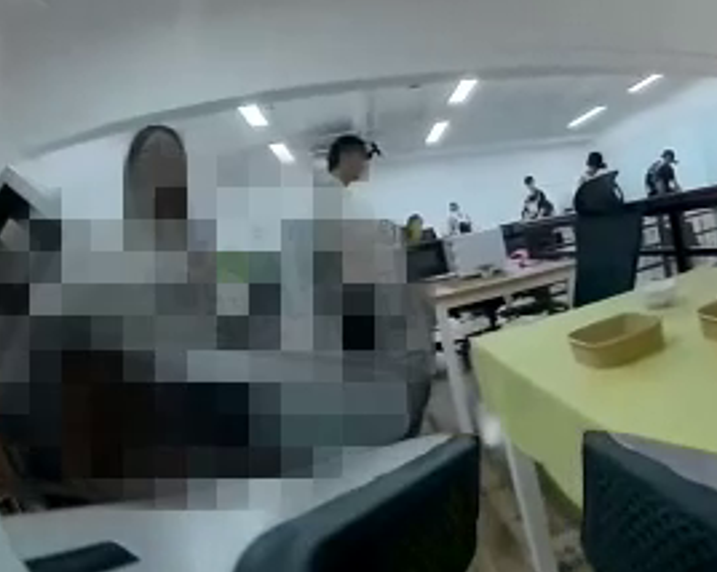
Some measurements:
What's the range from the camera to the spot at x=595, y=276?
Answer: ~1.49 m
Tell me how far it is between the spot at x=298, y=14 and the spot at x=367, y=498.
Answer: ~3.07 m
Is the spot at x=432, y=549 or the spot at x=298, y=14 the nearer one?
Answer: The spot at x=432, y=549
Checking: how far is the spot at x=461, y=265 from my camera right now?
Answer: ~2.24 m
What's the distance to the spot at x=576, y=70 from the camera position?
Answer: ~2.58 m
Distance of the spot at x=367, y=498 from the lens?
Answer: ~0.08 m
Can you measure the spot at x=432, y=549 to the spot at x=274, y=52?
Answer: ~2.95 m
